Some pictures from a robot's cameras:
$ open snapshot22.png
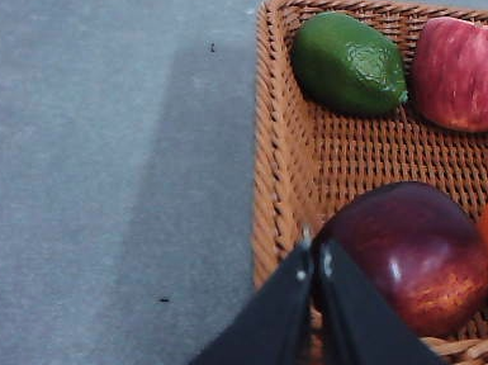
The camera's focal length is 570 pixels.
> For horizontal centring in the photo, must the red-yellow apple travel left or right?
left
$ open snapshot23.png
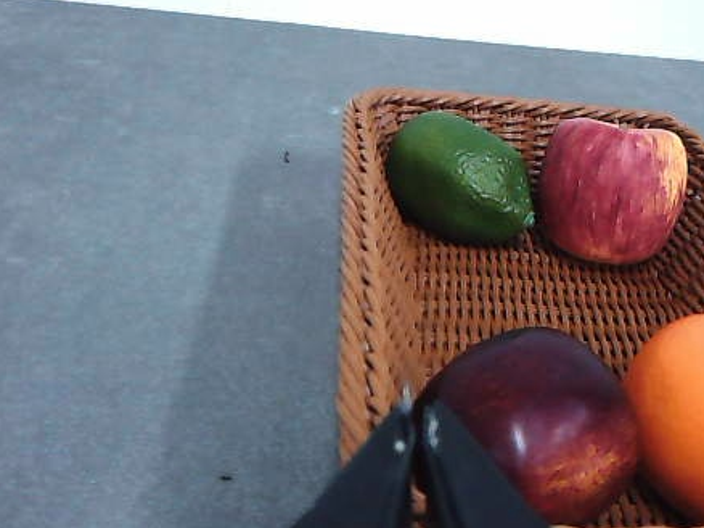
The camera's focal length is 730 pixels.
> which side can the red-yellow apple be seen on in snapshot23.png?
right
